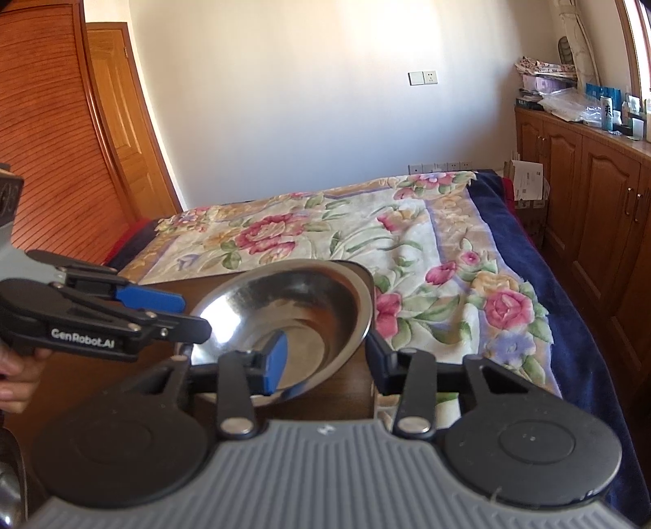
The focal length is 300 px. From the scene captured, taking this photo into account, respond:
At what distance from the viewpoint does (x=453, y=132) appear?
63.42 inches

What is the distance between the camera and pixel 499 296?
21.55 inches

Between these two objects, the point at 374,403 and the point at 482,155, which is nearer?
the point at 374,403

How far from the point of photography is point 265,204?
1.277m

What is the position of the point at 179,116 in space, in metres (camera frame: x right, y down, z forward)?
(-1.091, -1.118, 1.828)

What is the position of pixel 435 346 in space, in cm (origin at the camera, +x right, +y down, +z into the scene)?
(18.9, 13.6, 49.8)

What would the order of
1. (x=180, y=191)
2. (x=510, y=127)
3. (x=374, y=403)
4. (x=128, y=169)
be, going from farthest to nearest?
(x=180, y=191) → (x=128, y=169) → (x=510, y=127) → (x=374, y=403)

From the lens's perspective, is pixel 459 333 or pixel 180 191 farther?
pixel 180 191

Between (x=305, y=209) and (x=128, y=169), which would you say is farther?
(x=128, y=169)

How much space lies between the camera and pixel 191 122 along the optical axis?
184.7 centimetres

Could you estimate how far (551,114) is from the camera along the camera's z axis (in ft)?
3.403

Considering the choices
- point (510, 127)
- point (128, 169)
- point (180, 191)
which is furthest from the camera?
point (180, 191)

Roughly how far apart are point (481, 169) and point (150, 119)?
7.857 ft

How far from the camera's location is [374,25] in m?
1.328

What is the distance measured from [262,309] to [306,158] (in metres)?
1.848

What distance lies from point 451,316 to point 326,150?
1565mm

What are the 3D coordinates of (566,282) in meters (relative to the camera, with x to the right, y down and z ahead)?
(1.122, 0.065, 1.097)

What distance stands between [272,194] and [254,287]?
1.977 m

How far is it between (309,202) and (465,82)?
125.2 centimetres

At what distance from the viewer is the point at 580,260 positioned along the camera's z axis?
1.014 metres

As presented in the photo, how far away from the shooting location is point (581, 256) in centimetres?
99.7

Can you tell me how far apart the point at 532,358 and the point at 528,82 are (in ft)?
5.287

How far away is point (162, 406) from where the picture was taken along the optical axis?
5.8 cm
